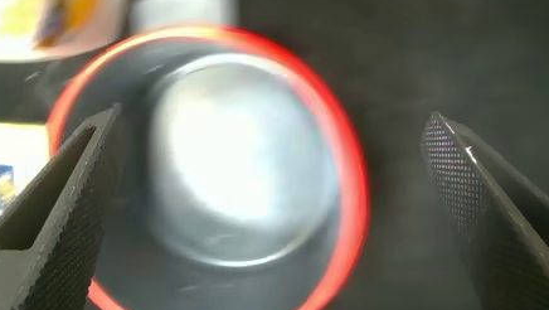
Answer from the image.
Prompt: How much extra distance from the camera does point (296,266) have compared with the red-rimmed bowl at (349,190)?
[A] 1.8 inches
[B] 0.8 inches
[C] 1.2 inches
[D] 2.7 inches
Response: D

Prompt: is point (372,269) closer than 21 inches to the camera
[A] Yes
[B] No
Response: A

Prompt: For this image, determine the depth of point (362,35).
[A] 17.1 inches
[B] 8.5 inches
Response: B

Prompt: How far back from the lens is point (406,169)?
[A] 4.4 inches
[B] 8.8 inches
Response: B

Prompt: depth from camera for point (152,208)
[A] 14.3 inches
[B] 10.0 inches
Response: B

